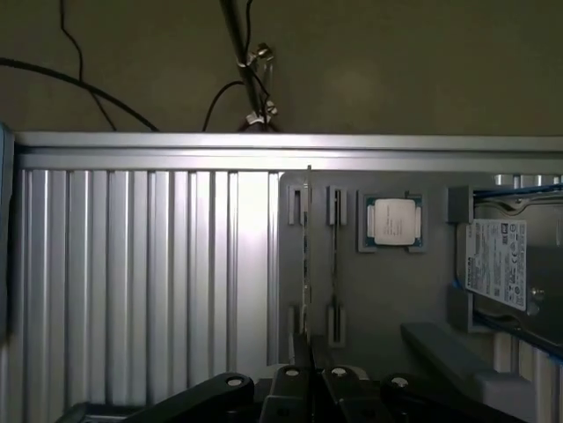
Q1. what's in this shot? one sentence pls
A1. A wrist-camera view of a ribbed metal work surface with a grey fixture holding a square chip, thin upright boards in slots and a labelled drive, with black gripper fingers at the bottom edge and cables on the floor behind.

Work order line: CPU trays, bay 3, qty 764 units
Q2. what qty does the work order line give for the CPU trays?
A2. 764 units

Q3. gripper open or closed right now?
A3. It looks closed, with the fingers together.

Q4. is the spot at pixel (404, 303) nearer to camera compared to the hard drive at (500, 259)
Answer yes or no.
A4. no

